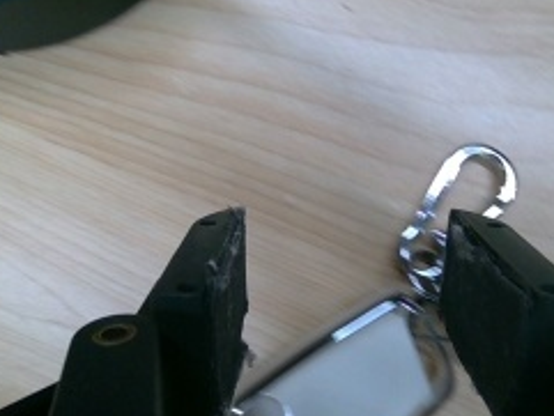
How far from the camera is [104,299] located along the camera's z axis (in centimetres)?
15.8

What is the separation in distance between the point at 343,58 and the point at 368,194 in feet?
0.14

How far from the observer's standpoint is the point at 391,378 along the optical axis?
0.467 ft

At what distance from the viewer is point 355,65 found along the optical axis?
15.7 centimetres

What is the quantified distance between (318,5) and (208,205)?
72 mm

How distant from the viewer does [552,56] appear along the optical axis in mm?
153

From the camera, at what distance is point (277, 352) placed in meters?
0.15

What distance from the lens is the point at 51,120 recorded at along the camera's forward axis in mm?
163

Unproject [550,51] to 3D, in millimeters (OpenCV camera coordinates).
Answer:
(85, -49, 153)

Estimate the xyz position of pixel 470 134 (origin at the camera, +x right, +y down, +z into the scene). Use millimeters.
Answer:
(60, -23, 153)

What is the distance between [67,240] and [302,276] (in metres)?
0.07

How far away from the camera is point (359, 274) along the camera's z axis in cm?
15.3

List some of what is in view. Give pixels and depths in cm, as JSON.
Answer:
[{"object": "silver key fob", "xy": [341, 401], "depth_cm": 14.1}, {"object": "carabiner clip", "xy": [472, 180], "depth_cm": 15.2}]

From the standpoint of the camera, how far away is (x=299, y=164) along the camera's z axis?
0.513 ft

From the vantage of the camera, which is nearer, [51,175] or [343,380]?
[343,380]

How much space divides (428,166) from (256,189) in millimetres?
54
